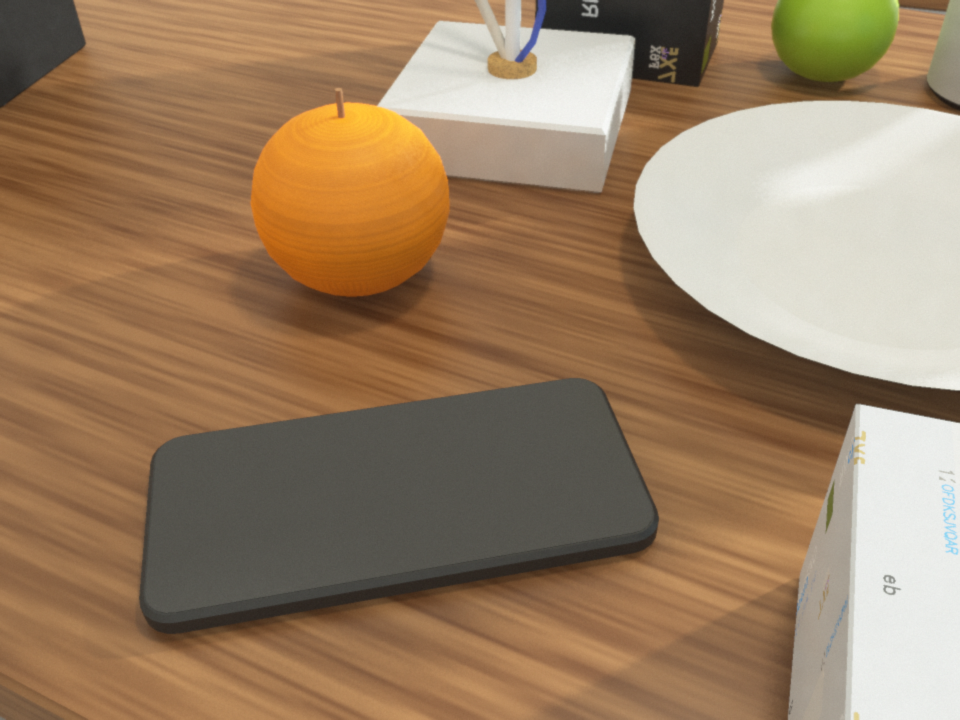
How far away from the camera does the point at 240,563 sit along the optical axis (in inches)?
10.32

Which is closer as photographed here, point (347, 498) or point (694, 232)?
point (347, 498)

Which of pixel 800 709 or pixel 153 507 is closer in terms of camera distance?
pixel 800 709

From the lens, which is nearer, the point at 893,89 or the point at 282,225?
the point at 282,225

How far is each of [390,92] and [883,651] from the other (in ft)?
1.088

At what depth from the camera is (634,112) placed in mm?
481

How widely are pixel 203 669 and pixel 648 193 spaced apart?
24.1 cm

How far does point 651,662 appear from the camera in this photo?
9.69 inches

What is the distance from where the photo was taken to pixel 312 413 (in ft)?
1.046

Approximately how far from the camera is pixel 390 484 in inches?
11.15

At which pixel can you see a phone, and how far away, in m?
[387,503], 0.278 m

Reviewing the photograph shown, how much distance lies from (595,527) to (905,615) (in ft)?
0.336

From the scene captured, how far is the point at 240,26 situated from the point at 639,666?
0.471m

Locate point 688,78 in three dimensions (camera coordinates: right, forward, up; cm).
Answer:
(10.9, 50.0, 14.7)

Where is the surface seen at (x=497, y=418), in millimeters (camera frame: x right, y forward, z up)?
(6, 304, -19)

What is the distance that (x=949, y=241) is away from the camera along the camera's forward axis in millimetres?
382

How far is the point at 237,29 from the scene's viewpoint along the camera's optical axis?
1.877 feet

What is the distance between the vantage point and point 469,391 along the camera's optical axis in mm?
326
